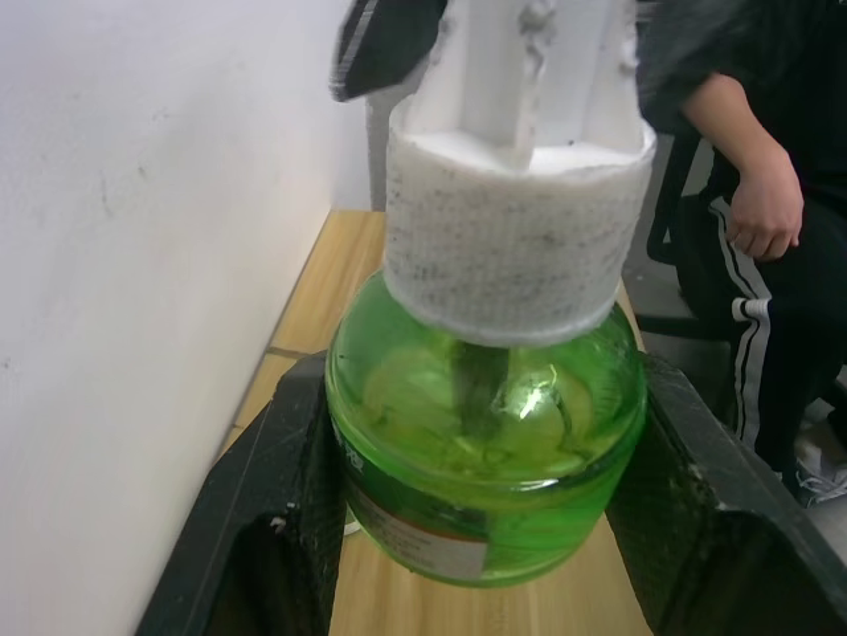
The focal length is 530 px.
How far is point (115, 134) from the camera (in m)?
0.226
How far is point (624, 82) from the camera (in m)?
0.052
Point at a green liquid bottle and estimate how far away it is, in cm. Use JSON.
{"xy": [433, 476], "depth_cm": 6.0}
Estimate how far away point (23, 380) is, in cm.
18.5
